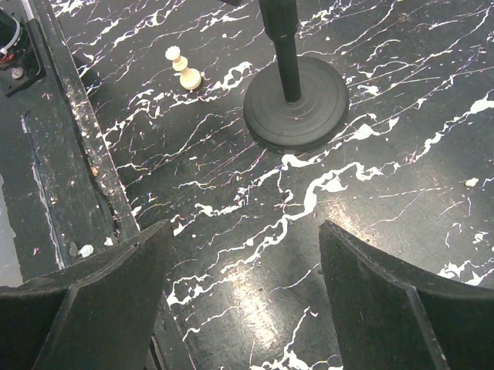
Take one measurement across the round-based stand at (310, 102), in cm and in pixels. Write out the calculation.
True span ≈ 10.8 cm
Edges: (244, 118), (347, 94)
Span in the image = √((347 - 244)² + (118 - 94)²) = 106 px
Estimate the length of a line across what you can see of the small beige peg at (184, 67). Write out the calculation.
True span ≈ 5.5 cm
Edges: (172, 46), (196, 88)
Span in the image = √((196 - 172)² + (88 - 46)²) = 48 px
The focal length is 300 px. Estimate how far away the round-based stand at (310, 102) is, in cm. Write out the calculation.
Depth = focal length × true span / span in the image = 300 × 10.8 / 106 = 30.6 cm
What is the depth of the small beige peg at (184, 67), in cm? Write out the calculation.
Depth = focal length × true span / span in the image = 300 × 5.5 / 48 = 34.4 cm
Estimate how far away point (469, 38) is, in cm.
29.9
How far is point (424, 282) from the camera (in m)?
0.07
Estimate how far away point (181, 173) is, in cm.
33.6
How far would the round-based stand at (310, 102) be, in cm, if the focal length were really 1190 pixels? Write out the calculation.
Depth = focal length × true span / span in the image = 1190 × 10.8 / 106 = 121.2 cm
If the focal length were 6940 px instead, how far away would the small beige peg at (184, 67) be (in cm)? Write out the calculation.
Depth = focal length × true span / span in the image = 6940 × 5.5 / 48 = 795.2 cm
